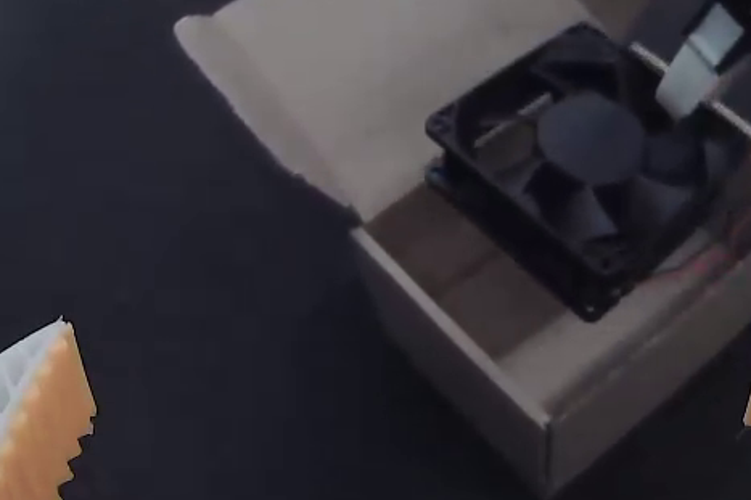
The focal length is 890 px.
object width the fan	10.4 centimetres
lens-to-box lid distance	40.2 centimetres
the fan depth (from camera)	34.3 centimetres
